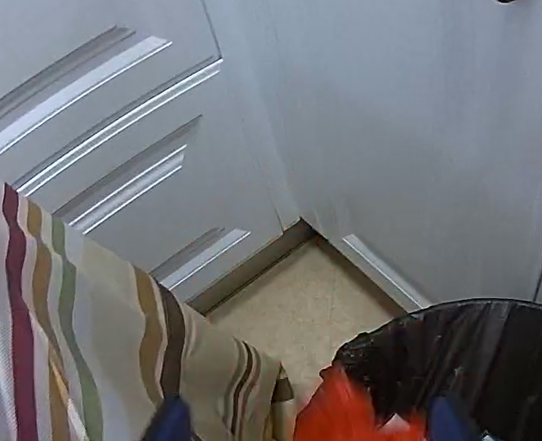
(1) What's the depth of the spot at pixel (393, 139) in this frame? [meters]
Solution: The camera is 0.442 meters from the spot at pixel (393, 139).
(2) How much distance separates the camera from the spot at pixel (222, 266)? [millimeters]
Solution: 756 millimeters from the camera.
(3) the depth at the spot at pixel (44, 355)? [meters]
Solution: It's roughly 0.189 meters from the lens.
